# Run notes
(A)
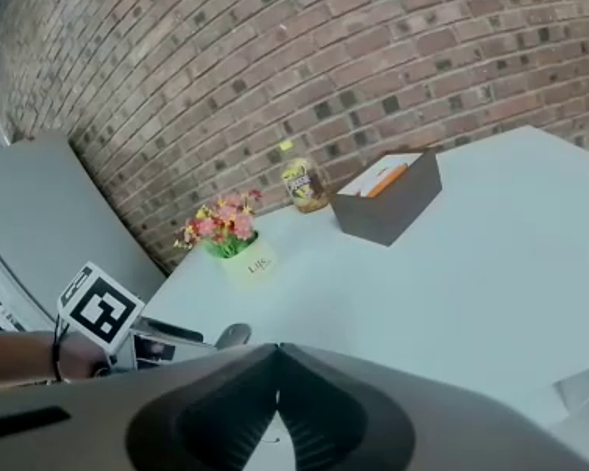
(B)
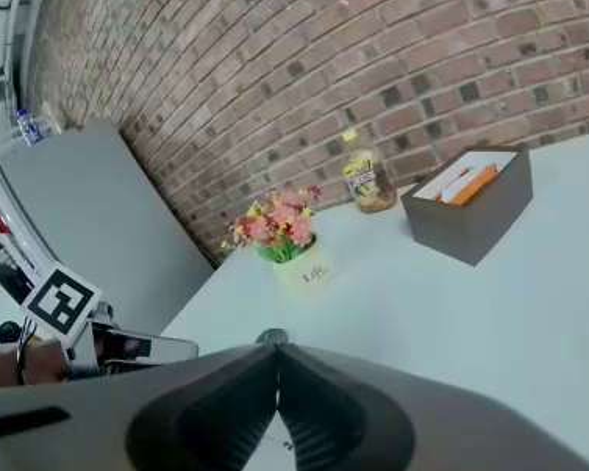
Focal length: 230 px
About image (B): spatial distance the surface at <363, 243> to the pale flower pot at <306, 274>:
5.9 inches
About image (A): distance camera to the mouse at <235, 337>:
14.6 inches
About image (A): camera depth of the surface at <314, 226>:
23.1 inches
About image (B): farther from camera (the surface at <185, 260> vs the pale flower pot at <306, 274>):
the surface at <185, 260>
